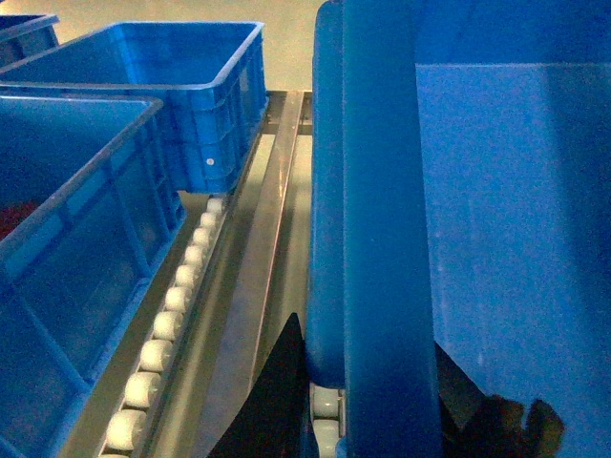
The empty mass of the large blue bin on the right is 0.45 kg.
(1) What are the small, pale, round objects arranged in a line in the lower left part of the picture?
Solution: Roller wheels
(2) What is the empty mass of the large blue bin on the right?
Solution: The empty mass of the large blue bin on the right is 0.45 kg.
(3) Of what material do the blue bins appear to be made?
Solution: Rigid plastic
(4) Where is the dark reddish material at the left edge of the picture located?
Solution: The dark reddish material is inside the blue bin on the left.
(5) What is the Euclidean distance between the roller rack @ (259,239) and point (426,322) (mm)? Leave out the unit.
Solution: 461
(6) What depth would a depth sensor at the camera report for point (65,336) (mm)? Leave out the unit.
Solution: 312
(7) Let me know whether the roller rack @ (259,239) is farther from the camera than 700 millimetres. True or false?
Solution: False.
(8) Please estimate how far point (285,166) lies from point (116,290). Use mm. Leave out the unit.
Solution: 338
